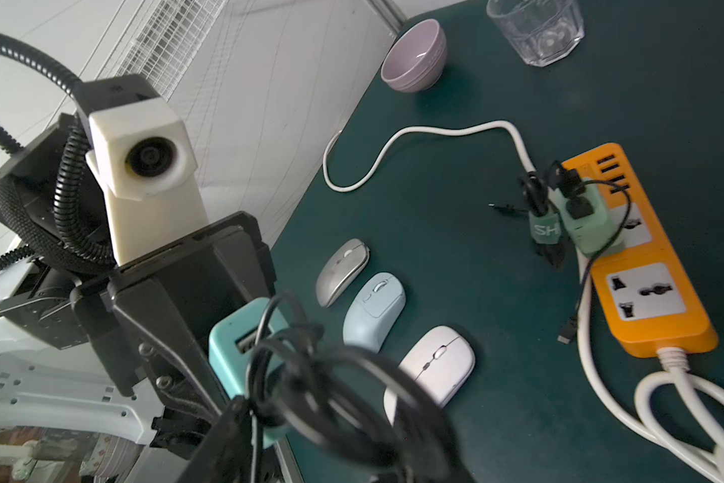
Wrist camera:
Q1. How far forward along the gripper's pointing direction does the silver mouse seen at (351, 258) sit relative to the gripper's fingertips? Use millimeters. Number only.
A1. 364

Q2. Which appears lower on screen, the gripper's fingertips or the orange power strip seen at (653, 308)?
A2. The gripper's fingertips.

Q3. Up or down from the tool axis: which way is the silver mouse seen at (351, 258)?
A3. down

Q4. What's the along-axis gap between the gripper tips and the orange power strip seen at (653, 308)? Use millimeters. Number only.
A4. 119

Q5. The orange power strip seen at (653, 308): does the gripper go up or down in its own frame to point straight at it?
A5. down

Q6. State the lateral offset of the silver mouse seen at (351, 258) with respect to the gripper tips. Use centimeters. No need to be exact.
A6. 5 right

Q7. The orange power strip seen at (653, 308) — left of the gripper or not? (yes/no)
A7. No.

